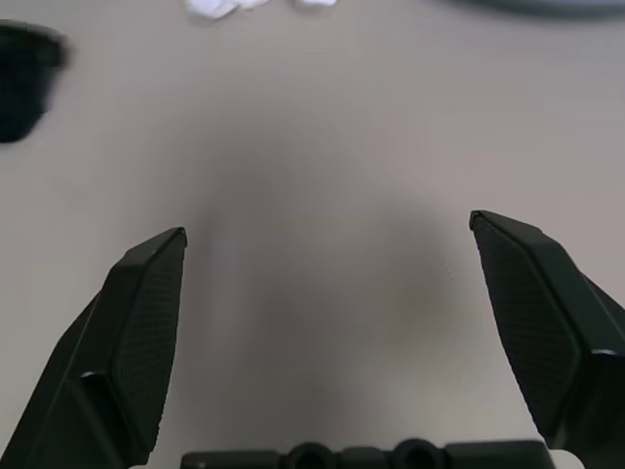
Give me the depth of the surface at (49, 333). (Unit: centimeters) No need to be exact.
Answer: Roughly 19 cm.
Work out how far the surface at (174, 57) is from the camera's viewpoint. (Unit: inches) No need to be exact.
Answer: Close to 8 in.
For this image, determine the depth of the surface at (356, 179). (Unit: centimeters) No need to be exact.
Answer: I'd say 18 cm.
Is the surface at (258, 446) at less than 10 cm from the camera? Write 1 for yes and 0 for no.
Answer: 0
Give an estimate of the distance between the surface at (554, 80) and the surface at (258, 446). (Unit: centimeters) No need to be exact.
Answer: Roughly 16 cm.
